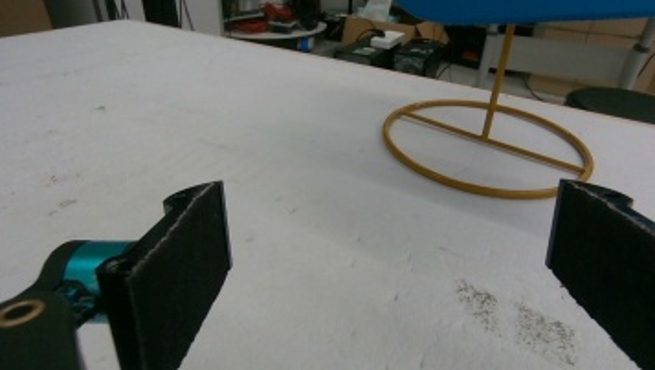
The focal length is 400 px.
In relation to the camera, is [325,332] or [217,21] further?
[217,21]

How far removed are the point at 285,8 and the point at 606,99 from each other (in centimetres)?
234.5

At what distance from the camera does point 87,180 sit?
25.3 centimetres

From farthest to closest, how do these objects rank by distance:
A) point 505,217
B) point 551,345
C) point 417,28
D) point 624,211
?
point 417,28 > point 505,217 > point 551,345 > point 624,211

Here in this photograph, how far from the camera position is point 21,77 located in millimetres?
407

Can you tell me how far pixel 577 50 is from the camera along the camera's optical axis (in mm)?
1612

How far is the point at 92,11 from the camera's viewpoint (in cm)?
190.1

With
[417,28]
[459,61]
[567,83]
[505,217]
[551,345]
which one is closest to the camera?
[551,345]

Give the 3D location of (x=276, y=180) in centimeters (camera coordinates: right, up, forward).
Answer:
(-3.2, 0.3, 25.7)

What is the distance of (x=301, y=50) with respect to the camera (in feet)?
9.620

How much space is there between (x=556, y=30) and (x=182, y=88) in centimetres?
225.5

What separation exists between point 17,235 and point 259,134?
0.160 meters

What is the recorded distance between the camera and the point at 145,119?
329 mm

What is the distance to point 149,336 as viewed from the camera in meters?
0.067

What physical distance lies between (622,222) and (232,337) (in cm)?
13.8

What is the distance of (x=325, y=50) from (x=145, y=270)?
3067 millimetres

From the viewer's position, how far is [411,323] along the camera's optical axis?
16.5cm

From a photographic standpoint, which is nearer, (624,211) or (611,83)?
(624,211)

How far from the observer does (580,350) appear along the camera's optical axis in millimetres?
154

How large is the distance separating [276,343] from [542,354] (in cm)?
10.5

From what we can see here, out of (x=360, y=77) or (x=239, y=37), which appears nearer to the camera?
(x=360, y=77)

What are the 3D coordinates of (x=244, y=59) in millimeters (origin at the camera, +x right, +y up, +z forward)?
(-99, 151, 485)

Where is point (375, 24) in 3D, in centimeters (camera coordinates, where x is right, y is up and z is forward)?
(30.2, 100.6, 248.6)
